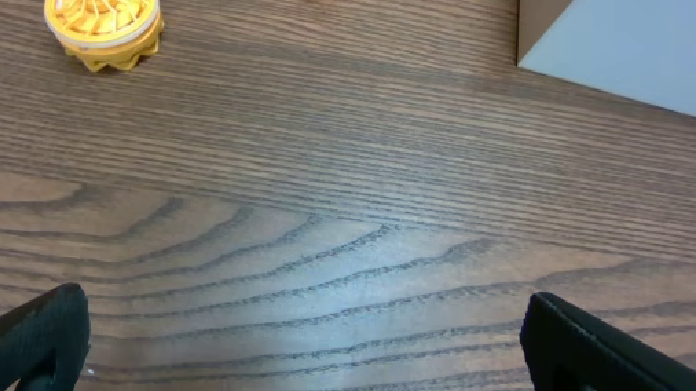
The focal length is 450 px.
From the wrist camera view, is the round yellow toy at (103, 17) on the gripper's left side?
yes

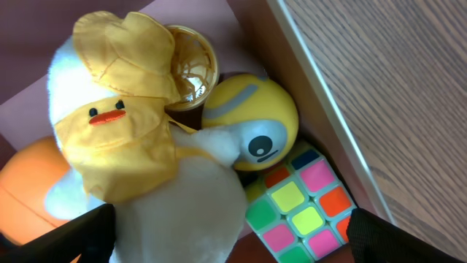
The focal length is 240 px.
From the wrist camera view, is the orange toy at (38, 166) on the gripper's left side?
yes

